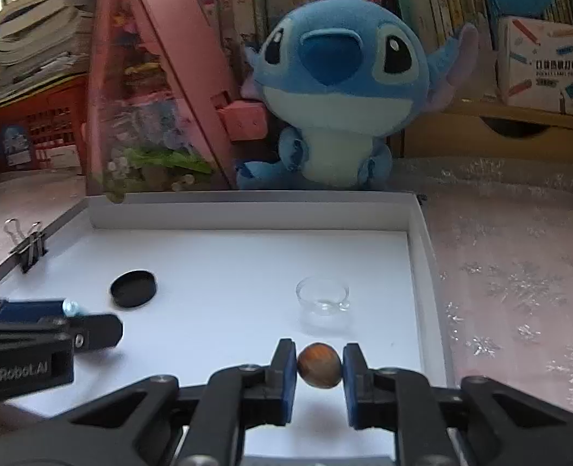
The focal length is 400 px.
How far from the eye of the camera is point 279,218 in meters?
0.33

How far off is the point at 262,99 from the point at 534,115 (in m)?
0.27

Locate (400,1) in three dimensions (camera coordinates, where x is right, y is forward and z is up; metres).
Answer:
(0.117, 0.375, 0.252)

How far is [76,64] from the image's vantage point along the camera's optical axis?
17.10 inches

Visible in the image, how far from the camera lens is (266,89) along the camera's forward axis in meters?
0.33

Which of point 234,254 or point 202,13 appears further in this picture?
point 202,13

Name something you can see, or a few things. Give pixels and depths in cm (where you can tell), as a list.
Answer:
- small clear glass cup (322,299)
- small brown ball (318,366): 13.5 cm

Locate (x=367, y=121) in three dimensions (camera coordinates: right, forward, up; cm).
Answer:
(6.2, 30.5, 8.8)

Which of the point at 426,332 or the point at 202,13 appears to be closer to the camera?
the point at 426,332

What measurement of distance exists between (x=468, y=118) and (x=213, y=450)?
396mm

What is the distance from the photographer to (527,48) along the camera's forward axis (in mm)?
323

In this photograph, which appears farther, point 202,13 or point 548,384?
point 202,13

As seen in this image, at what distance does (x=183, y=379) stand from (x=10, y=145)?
57.1 cm

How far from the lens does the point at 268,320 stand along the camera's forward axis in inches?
9.26

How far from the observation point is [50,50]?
42.8 cm

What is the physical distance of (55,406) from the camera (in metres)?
0.18

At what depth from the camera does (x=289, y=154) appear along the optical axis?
330 mm

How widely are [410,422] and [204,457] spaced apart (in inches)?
1.51
